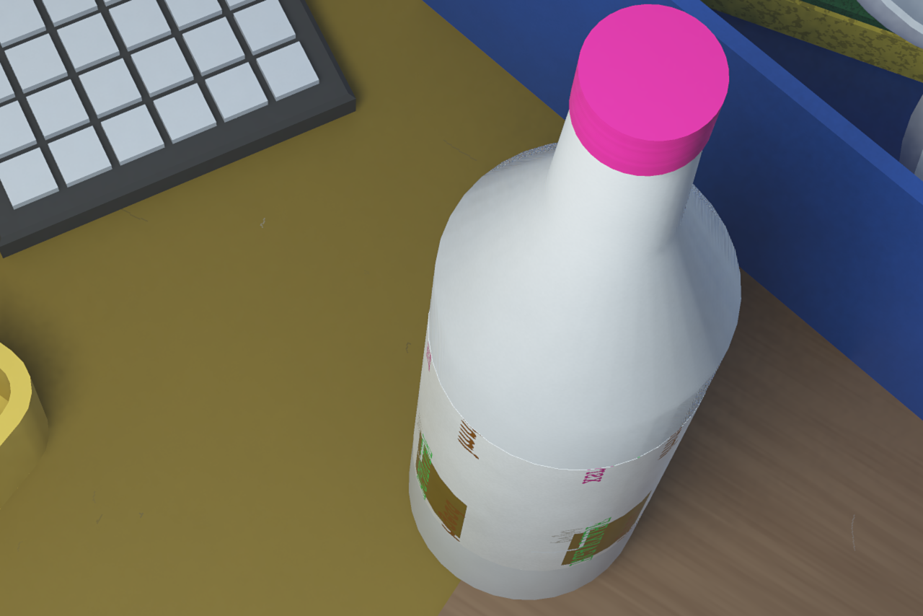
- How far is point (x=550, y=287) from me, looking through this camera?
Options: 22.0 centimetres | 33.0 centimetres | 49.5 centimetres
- 49.5 centimetres
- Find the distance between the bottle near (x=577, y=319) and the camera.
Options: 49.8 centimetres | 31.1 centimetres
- 49.8 centimetres
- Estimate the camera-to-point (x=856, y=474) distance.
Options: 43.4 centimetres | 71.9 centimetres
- 71.9 centimetres
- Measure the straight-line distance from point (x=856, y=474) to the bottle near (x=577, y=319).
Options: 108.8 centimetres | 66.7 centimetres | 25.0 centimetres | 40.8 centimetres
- 25.0 centimetres
